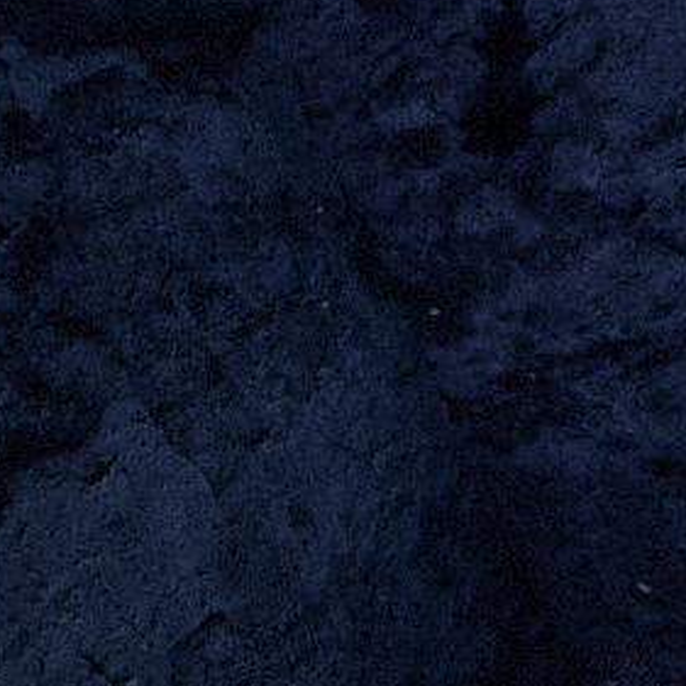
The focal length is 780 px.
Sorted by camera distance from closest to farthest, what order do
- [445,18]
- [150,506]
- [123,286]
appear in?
[150,506]
[123,286]
[445,18]

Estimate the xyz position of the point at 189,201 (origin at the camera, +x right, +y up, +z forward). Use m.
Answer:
(-0.49, 0.46, 2.88)

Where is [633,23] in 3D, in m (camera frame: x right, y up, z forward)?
(0.89, 0.96, 2.37)

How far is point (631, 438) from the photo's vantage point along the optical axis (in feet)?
9.49

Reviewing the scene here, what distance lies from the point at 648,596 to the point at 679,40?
2.18 meters

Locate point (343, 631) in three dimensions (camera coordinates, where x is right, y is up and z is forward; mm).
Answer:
(10, -1046, 2760)

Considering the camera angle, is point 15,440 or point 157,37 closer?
point 15,440

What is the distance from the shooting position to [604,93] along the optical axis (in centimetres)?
251

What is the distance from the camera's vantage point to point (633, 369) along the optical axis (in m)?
2.78

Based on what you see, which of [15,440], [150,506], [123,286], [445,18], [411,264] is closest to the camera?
[15,440]

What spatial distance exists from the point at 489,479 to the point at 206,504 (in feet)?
4.66

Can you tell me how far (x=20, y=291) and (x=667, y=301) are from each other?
2.02 meters

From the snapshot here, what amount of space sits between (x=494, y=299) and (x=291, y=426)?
94 centimetres

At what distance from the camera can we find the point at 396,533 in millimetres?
3046

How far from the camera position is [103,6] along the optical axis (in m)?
2.88

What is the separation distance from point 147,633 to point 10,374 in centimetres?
83

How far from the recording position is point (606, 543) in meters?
3.16

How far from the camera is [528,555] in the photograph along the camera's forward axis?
3.49 meters

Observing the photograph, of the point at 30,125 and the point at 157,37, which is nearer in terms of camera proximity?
the point at 30,125

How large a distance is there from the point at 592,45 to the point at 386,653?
2227mm

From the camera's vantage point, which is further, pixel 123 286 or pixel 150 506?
pixel 123 286

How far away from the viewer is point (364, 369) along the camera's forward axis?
3.18 metres

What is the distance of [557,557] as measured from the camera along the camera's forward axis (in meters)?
3.38
